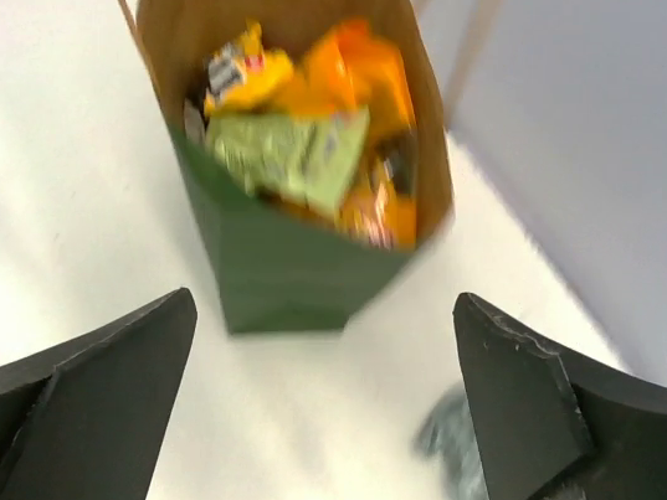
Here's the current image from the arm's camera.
depth order the spot at pixel (32, 407) vs the spot at pixel (267, 76) - farther - the spot at pixel (267, 76)
the spot at pixel (458, 407) depth value - 0.453 m
the spot at pixel (485, 243) z-depth - 0.536 m
depth at the spot at pixel (388, 80) - 0.291 m
depth of the spot at pixel (552, 241) - 0.525 m
